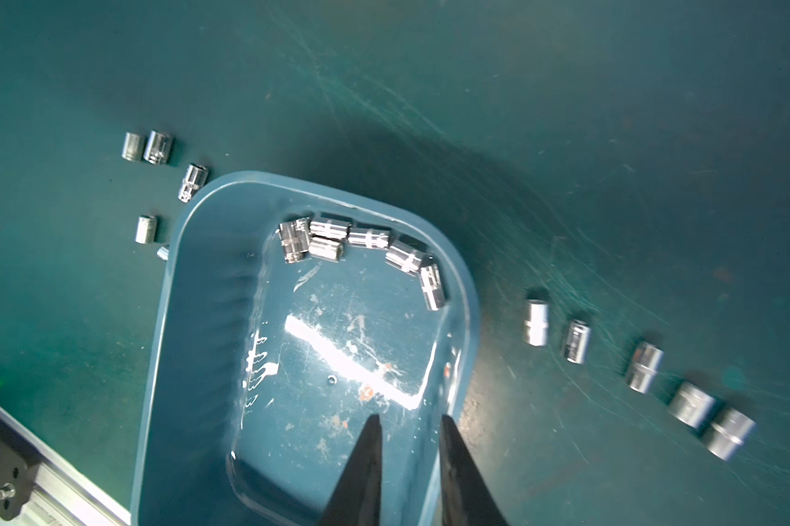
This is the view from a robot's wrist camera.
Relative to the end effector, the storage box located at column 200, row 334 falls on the left.
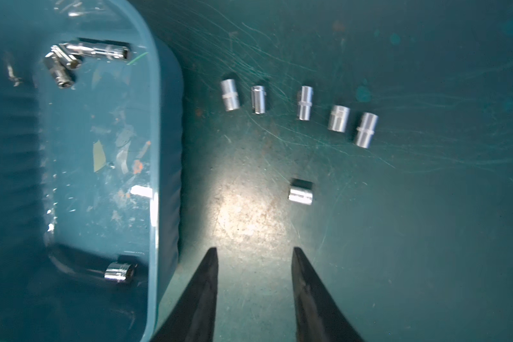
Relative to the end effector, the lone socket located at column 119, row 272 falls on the left.
